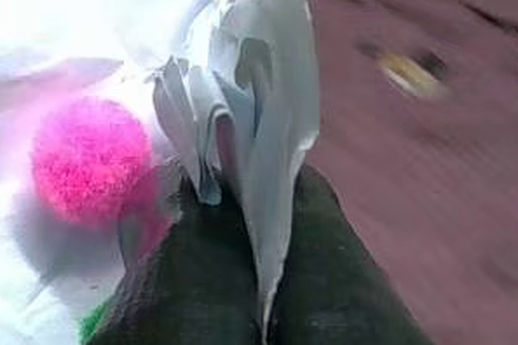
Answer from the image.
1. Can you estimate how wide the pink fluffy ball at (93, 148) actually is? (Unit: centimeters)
1.8 cm
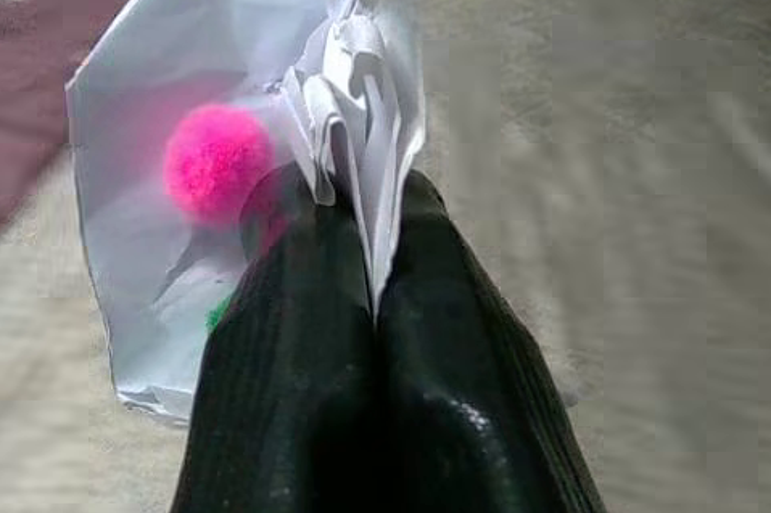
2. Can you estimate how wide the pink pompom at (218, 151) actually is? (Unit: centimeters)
1.7 cm
